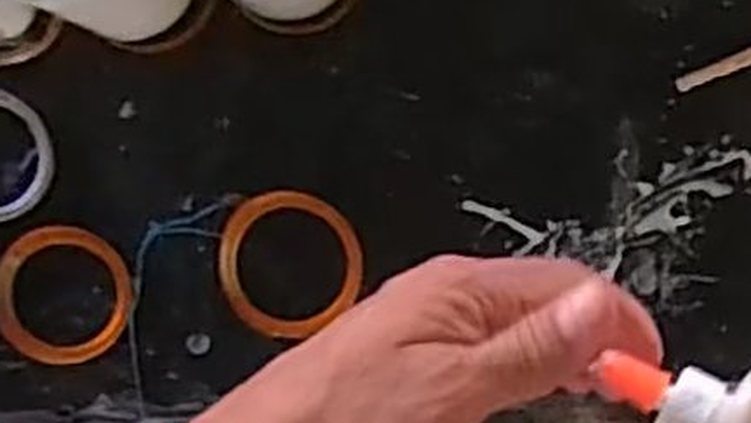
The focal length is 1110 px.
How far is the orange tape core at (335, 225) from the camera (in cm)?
56.7
